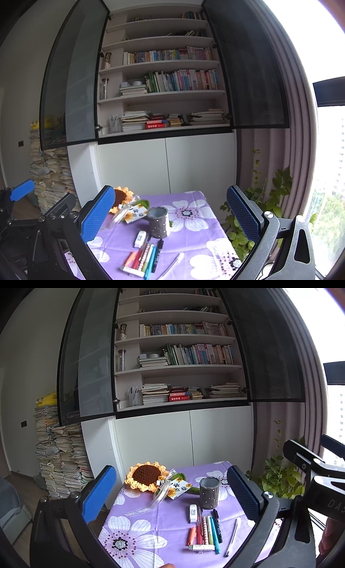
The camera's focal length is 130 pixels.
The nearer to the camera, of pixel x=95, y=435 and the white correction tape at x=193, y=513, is the white correction tape at x=193, y=513.
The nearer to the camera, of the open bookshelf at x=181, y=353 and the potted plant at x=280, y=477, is the potted plant.
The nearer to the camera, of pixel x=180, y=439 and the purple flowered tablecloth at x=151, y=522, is the purple flowered tablecloth at x=151, y=522.
